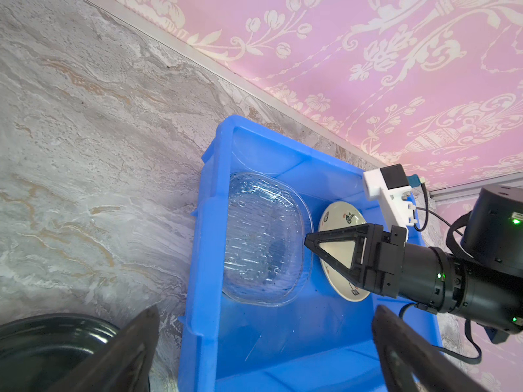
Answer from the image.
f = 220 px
Does reaching the blue plastic bin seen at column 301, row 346 mean moving the hand left or right?
right

How much should the hand move in the plane normal to the approach direction to point right at the black plate seen at column 23, row 355?
left: 17.3 cm; down: 8.2 cm

From fingertips to the cream plate seen at column 341, row 215, what's the distance?
33.2 cm

